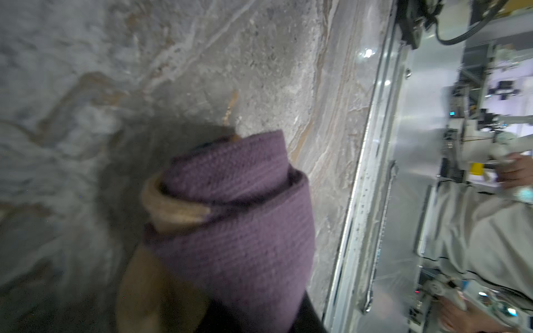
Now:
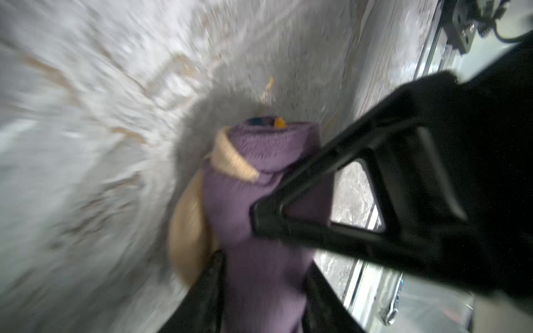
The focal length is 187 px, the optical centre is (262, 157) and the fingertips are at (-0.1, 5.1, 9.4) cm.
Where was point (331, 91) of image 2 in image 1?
[303, 100]
